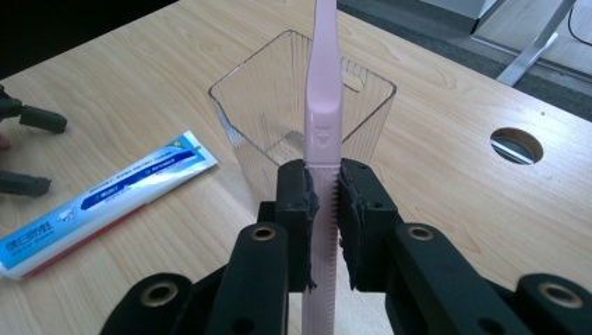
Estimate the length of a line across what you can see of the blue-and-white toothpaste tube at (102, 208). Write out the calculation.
True size ≈ 3.8 cm
Endpoints: (90, 189), (112, 224)
Size in the image = √((112 − 90)² + (224 − 189)²) = 41 px
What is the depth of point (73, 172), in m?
0.327
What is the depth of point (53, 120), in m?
0.342
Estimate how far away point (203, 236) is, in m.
0.275
